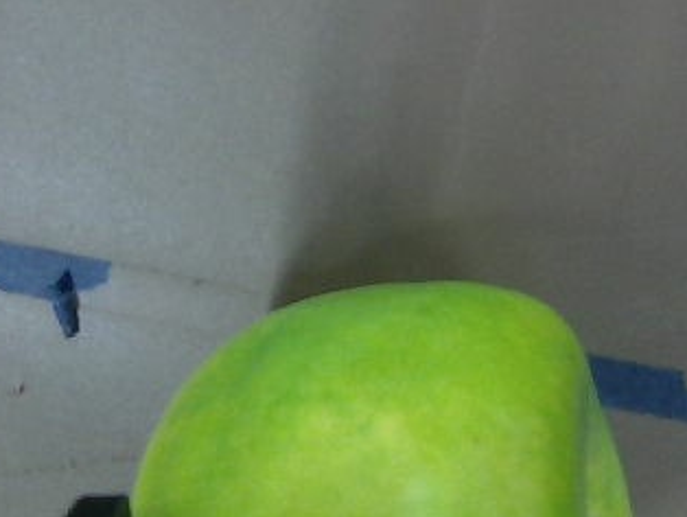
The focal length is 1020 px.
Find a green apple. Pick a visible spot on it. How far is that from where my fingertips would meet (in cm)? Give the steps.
Where the fingertips would meet: pixel (435, 502), depth ≈ 16.0 cm
Green apple: pixel (383, 476), depth ≈ 14.3 cm
Forward = object depth - fingertip depth = 14.3 - 16.0 = -1.7 cm
Right of the fingertips ≈ -0.9 cm
Down from the fingertips ≈ -1.0 cm
Straight-line distance = sqrt(forward^2 + right^2 + down^2) = sqrt((-1.7)^2 + (-0.9)^2 + (-1.0)^2) = 2.2 cm
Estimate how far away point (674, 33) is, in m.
0.177
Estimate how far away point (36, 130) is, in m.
0.187
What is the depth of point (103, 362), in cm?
19.6
